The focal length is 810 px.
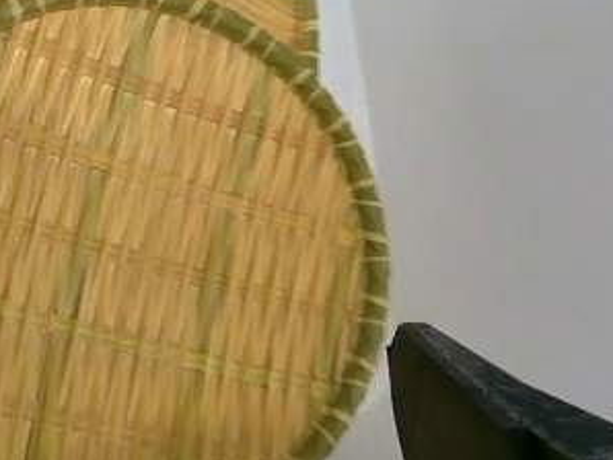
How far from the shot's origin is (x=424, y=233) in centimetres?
36.7

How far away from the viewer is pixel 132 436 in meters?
0.239

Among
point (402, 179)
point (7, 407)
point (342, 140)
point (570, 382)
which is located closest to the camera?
point (7, 407)

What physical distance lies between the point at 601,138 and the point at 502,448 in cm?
23.6

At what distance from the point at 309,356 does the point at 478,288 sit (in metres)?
0.103

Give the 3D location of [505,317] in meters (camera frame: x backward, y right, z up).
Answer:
(-0.341, 0.079, -0.036)

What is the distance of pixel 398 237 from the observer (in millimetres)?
377

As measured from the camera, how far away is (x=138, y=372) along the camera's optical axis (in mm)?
245

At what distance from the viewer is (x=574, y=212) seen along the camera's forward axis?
1.050 feet

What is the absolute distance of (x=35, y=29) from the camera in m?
0.241

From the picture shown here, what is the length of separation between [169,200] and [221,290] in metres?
0.034

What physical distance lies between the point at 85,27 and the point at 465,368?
0.180 metres

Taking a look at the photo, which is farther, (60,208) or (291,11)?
(291,11)

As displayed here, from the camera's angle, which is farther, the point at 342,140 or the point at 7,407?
the point at 342,140

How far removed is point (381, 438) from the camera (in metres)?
0.333

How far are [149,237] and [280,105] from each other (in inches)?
2.62

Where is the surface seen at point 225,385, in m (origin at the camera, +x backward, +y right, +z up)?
(-0.258, -0.027, -0.050)

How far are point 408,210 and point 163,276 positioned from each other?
0.149 m

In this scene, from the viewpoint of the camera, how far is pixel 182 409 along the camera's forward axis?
0.249 m

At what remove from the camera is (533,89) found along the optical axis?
1.072 ft

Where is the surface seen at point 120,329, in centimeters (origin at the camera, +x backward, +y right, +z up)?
(-24.4, -5.8, -3.1)

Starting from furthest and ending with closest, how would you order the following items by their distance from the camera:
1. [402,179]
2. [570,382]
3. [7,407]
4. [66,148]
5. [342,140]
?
1. [402,179]
2. [570,382]
3. [342,140]
4. [66,148]
5. [7,407]

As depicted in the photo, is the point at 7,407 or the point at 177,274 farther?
the point at 177,274
